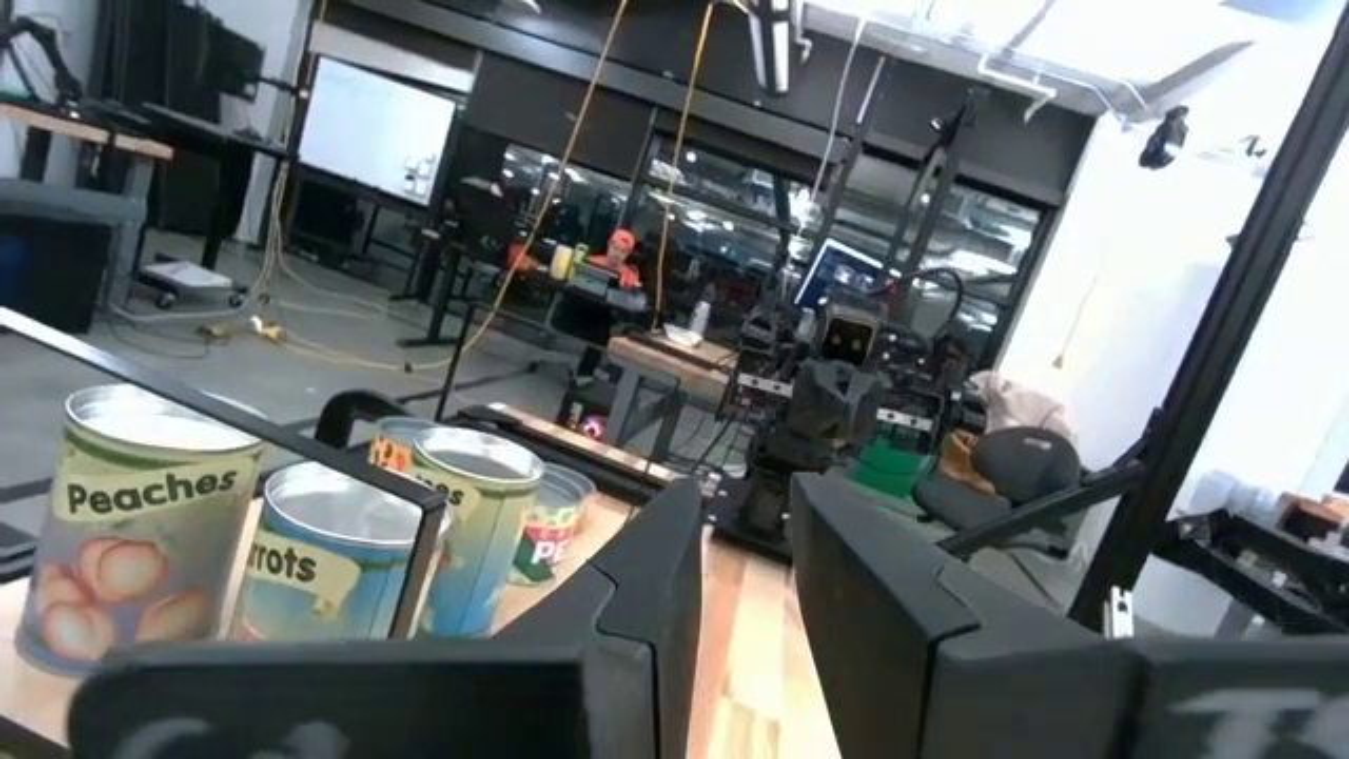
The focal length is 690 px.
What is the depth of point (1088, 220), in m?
4.15
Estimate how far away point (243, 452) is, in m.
0.26
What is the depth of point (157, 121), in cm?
340.7
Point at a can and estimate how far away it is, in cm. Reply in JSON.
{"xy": [157, 471], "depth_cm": 23.5}
